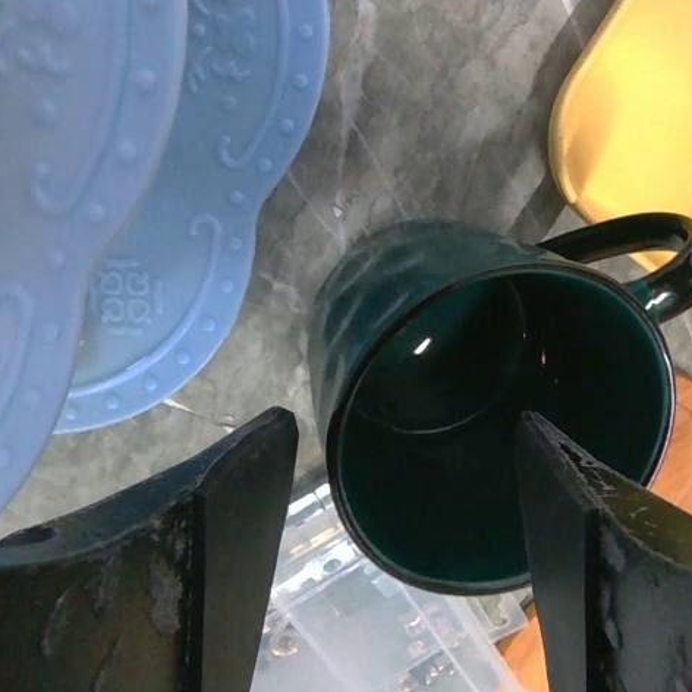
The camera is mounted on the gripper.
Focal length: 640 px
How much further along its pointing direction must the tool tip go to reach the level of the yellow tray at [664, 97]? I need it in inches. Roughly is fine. 5 in
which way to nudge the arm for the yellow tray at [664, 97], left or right right
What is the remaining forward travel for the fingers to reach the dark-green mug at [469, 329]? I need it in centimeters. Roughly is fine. 6 cm
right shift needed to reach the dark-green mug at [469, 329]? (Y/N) Y
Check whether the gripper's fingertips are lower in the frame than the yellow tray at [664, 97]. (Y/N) Y
